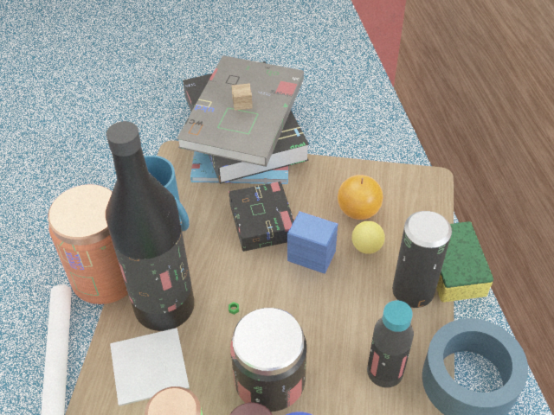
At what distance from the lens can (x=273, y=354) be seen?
2.485 feet

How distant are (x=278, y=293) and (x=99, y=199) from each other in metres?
0.252

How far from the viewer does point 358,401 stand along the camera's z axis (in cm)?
82.9

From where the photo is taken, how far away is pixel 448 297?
904 millimetres

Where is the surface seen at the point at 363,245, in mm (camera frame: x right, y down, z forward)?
(112, 49, 935)

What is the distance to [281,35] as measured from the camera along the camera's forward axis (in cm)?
126.6

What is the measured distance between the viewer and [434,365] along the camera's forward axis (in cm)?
80.4

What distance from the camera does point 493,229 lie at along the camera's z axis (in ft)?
4.876

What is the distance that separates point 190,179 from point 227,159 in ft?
0.219

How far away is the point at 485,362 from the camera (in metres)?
0.859

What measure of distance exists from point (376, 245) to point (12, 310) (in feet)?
1.527

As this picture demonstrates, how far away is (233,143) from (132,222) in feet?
0.984

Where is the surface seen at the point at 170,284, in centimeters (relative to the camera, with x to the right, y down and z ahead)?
(-12.0, 8.8, 82.7)

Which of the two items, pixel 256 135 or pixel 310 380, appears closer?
pixel 310 380

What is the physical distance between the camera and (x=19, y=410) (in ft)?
2.718

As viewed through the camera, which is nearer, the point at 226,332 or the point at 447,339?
the point at 447,339

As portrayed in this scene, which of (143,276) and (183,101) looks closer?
(143,276)
